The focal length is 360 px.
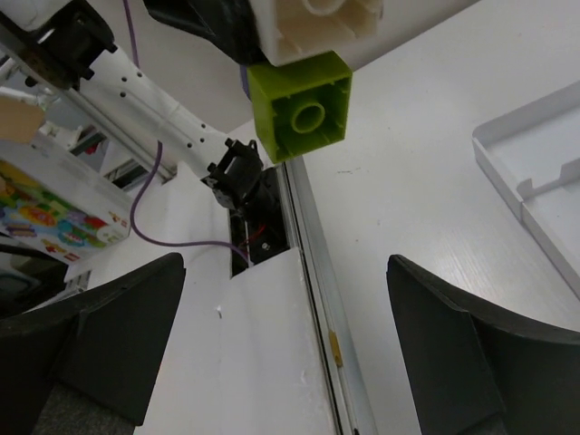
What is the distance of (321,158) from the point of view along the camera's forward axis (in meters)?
0.649

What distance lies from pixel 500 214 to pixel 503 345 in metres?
0.424

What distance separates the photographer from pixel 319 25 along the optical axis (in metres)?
0.091

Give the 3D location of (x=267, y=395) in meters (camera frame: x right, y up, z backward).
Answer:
(-0.038, -0.225, -0.440)

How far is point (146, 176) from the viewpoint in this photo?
3.107 ft

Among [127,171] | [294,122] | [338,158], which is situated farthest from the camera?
[127,171]

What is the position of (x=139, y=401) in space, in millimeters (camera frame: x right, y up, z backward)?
(-49, -57, -109)

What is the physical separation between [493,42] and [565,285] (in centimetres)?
44.7

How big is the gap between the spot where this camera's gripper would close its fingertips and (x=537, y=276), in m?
0.347

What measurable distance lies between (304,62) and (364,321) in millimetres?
381

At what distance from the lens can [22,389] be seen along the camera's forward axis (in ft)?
0.210

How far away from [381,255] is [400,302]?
14.14 inches

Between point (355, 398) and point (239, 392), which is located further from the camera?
point (239, 392)

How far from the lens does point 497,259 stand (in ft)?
1.325

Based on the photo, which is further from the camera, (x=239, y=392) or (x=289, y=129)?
(x=239, y=392)

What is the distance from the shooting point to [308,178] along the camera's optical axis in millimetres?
635

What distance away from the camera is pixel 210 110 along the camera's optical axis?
79.1cm

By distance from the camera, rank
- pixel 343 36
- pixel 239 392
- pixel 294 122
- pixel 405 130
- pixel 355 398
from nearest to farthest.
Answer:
pixel 343 36 → pixel 294 122 → pixel 355 398 → pixel 239 392 → pixel 405 130

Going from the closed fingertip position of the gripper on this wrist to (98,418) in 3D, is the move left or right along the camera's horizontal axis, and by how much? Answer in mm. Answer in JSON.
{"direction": "left", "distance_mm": 44}

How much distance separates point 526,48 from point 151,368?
2.238 feet

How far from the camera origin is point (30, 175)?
0.649 meters

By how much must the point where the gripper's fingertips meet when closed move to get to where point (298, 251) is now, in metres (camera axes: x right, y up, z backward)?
(0.007, -0.036, -0.386)

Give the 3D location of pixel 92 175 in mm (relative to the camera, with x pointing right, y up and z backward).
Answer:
(-456, 88, -784)

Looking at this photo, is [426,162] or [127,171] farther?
[127,171]

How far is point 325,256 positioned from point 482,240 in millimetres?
208

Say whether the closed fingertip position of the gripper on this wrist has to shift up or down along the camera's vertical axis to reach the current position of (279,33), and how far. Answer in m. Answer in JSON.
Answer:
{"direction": "up", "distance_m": 0.064}

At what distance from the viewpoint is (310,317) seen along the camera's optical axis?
1.545 feet
